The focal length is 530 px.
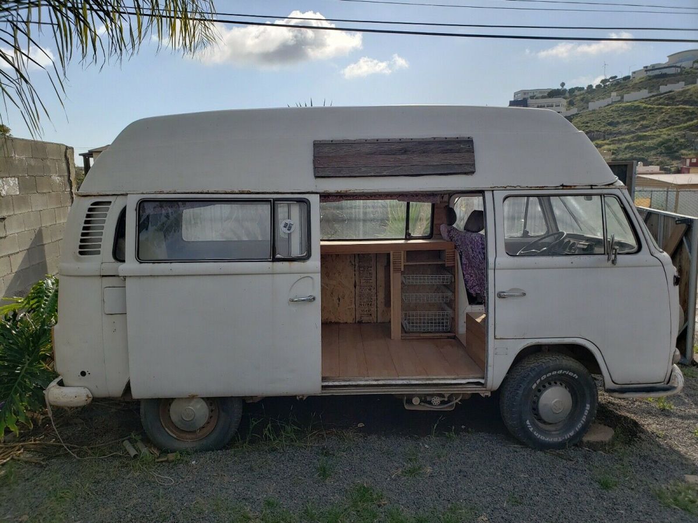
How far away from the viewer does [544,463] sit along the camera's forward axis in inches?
167

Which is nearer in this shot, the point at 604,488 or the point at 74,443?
the point at 604,488

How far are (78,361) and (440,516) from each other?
298cm

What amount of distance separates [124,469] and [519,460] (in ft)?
10.5

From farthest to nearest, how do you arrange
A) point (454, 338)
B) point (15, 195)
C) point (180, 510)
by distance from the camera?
point (15, 195), point (454, 338), point (180, 510)

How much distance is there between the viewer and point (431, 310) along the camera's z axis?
20.5 feet

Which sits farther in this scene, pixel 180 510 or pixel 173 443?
pixel 173 443

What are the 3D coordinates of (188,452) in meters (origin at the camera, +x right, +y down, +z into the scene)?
(-1.34, 1.60, 4.39)

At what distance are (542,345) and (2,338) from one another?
5.18m

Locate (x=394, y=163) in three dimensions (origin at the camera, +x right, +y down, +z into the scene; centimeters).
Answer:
(37, -79, 426)

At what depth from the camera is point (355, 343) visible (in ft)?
18.5

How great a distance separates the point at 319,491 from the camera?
12.7 feet

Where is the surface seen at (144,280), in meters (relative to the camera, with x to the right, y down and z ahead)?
(-1.59, 0.15, 4.11)

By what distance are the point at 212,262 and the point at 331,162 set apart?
1.23 metres

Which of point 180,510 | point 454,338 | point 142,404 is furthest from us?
point 454,338

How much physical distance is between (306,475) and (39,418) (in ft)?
9.56

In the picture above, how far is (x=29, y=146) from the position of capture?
7.67 metres

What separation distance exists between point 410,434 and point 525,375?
3.87 feet

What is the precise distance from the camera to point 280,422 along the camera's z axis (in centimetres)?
489

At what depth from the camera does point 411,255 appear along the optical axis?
625 cm

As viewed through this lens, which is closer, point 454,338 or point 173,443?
point 173,443

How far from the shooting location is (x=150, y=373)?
164 inches

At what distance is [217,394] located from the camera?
4.27 meters
